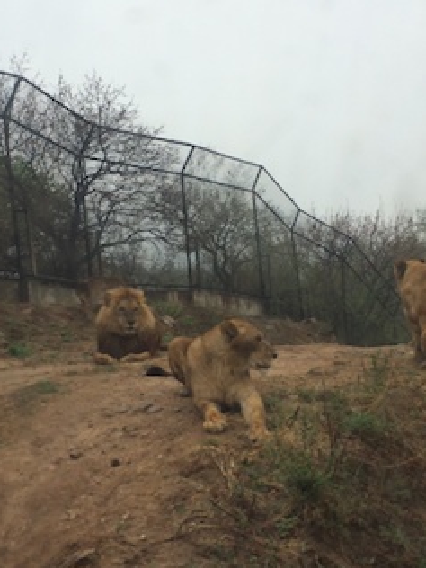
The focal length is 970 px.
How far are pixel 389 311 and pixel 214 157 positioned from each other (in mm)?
6172

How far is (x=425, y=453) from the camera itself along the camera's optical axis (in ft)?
23.2

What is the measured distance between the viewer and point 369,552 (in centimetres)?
554

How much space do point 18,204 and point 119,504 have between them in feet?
29.7

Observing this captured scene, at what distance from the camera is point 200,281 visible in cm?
1751

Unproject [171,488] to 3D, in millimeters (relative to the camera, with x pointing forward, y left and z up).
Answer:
(5742, 245, -1211)

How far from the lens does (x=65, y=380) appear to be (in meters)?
8.89

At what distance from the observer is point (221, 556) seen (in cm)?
506

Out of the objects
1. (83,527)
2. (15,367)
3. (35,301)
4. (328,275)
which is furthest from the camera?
(328,275)

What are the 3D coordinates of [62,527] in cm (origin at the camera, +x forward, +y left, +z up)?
(547, 85, -138)

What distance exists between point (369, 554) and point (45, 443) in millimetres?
2528

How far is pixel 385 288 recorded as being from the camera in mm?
22260

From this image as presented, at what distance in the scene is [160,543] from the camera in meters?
5.14

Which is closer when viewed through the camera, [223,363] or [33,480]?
[33,480]

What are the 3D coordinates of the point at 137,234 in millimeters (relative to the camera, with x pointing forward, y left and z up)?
(16179, 1261, 825)

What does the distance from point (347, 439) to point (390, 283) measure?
52.7 ft

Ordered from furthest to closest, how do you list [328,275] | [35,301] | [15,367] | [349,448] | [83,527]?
1. [328,275]
2. [35,301]
3. [15,367]
4. [349,448]
5. [83,527]

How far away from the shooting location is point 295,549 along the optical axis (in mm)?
5264

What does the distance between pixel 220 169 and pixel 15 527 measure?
13.4m

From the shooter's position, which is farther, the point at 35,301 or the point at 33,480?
the point at 35,301

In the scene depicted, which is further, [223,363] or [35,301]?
[35,301]

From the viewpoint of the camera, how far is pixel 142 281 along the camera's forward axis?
16.2 meters

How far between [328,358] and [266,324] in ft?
25.3
